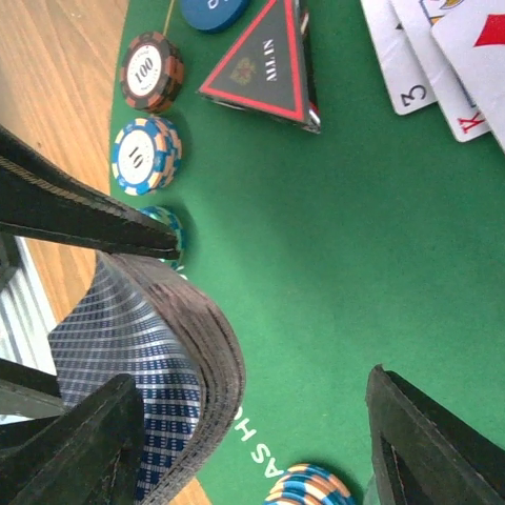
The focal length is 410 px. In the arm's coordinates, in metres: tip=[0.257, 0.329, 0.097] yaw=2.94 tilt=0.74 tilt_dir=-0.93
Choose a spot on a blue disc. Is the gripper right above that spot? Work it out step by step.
Blue disc: pixel (209, 16)
Where the gripper would land: (257, 395)
Gap right in the image ≈ -0.076 m
Gap up in the image ≈ 0.151 m
Image right, in the arm's axes = (cos(yaw), sin(yaw)) = (cos(2.94), sin(2.94)) = (-0.980, 0.200)
Image up, in the arm's axes = (-sin(yaw), cos(yaw)) = (-0.200, -0.980)
Move = gap right × image right + gap up × image up = -0.076 × (-0.980, 0.200) + 0.151 × (-0.200, -0.980) = (0.044, -0.163) m
Target = tip + move = (0.257, 0.329) + (0.044, -0.163) = (0.301, 0.166) m
Distance to move = √(0.044² + (-0.163)²) = 0.169 m
Lined up (within 0.02 m)? 0.169 ≥ 0.02, so no
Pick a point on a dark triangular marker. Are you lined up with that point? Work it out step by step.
Dark triangular marker: pixel (264, 74)
Where the gripper would land: (257, 395)
Gap right in the image ≈ -0.041 m
Gap up in the image ≈ 0.111 m
Image right, in the arm's axes = (cos(yaw), sin(yaw)) = (cos(2.94), sin(2.94)) = (-0.980, 0.200)
Image up, in the arm's axes = (-sin(yaw), cos(yaw)) = (-0.200, -0.980)
Move = gap right × image right + gap up × image up = -0.041 × (-0.980, 0.200) + 0.111 × (-0.200, -0.980) = (0.018, -0.117) m
Target = tip + move = (0.257, 0.329) + (0.018, -0.117) = (0.275, 0.212) m
Distance to move = √(0.018² + (-0.117)²) = 0.118 m
Lined up (within 0.02 m)? 0.118 ≥ 0.02, so no
